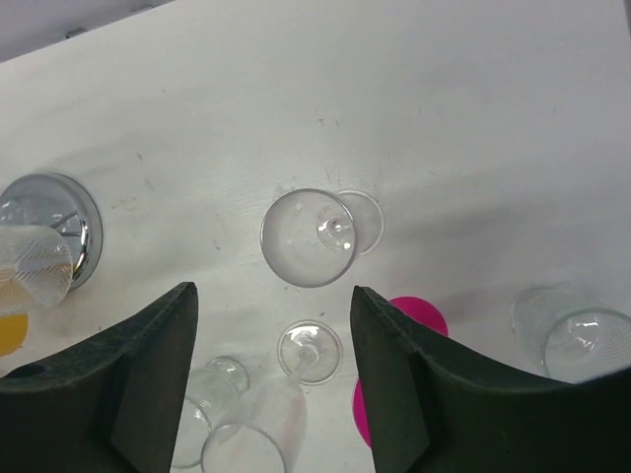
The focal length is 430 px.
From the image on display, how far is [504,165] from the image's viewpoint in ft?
1.344

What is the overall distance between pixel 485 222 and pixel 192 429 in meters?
0.328

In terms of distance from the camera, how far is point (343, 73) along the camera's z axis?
1.406ft

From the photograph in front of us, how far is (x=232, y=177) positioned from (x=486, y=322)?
29.2cm

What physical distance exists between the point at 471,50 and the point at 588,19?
0.097 meters

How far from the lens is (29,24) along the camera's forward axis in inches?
17.88

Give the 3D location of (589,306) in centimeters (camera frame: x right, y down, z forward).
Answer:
(18.4, 4.8, 30.2)

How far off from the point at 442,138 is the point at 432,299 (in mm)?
155

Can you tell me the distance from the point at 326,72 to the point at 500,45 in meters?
0.161

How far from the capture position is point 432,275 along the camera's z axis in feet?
1.397

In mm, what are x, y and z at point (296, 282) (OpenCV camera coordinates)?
(-11, 25, 234)

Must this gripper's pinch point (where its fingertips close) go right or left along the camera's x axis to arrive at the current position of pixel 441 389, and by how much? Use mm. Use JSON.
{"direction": "right", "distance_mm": 35}

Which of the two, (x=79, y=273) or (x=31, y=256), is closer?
(x=31, y=256)

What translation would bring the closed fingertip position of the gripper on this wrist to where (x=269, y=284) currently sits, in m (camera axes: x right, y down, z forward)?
(-0.034, 0.033, 0.306)

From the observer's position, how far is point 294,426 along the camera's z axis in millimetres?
289

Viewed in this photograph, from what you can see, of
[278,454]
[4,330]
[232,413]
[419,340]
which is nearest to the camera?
[419,340]

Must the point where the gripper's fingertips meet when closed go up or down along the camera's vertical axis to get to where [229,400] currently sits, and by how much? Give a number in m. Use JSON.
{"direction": "down", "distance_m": 0.142}

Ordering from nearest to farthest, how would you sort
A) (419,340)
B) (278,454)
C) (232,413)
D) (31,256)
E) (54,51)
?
(419,340), (278,454), (232,413), (31,256), (54,51)

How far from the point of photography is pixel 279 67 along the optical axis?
0.439 m

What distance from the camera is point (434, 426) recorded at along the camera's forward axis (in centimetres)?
7.2

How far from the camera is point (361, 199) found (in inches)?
17.06

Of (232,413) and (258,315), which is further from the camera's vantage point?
(258,315)

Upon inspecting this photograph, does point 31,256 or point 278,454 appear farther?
point 31,256

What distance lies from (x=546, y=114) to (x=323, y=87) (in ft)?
0.678

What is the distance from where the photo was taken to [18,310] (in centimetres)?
29.8

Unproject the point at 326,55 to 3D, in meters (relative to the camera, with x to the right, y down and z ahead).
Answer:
(0.011, -0.182, 0.430)

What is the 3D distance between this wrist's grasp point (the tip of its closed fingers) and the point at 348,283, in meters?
0.297
